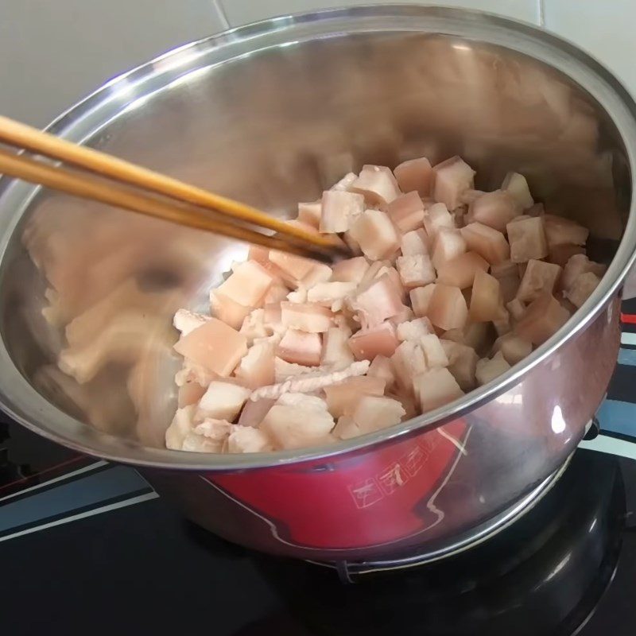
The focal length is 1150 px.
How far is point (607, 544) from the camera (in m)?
0.384
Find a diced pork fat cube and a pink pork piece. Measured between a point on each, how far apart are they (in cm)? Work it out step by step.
Diced pork fat cube: pixel (297, 424), depth ≈ 38.3 cm
Pink pork piece: pixel (213, 347), depth ≈ 45.0 cm
Offset across the image ≈ 4.2 cm
Depth offset = 45.0 − 38.3 = 6.7 cm
Distance = √(offset across the image² + depth offset²) = √(4.2² + 6.7²) = 7.9 cm
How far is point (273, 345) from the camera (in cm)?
45.6
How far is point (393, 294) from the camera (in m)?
0.445
